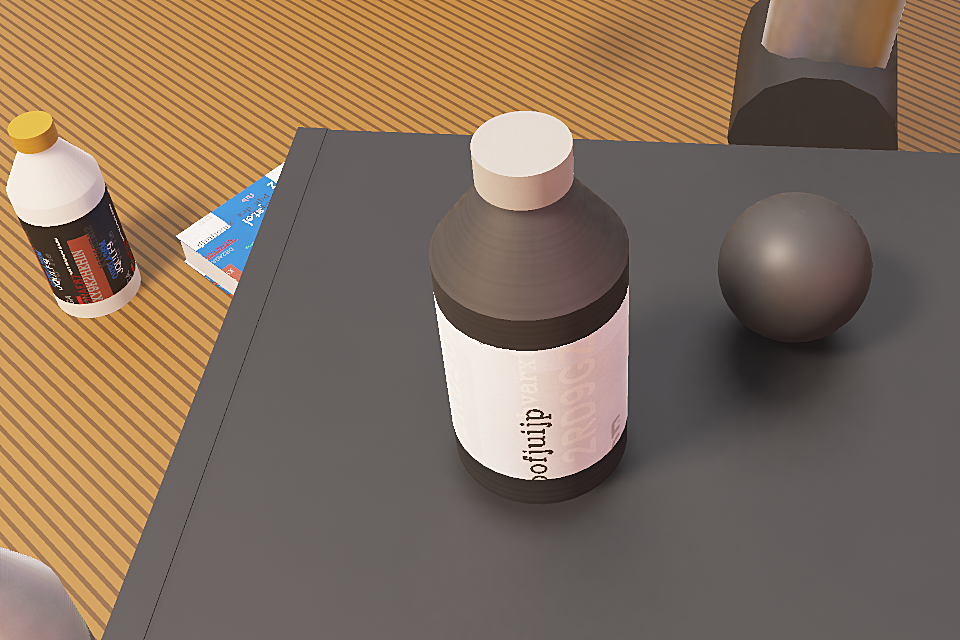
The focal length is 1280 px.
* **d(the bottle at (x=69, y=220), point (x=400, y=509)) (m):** 0.516
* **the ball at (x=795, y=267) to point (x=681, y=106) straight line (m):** 0.634
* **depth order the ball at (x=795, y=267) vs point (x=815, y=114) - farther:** point (x=815, y=114)
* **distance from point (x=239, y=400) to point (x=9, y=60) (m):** 0.818
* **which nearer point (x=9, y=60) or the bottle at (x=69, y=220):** bottle at (x=69, y=220)
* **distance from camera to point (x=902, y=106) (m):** 1.047
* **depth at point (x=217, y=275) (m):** 0.957
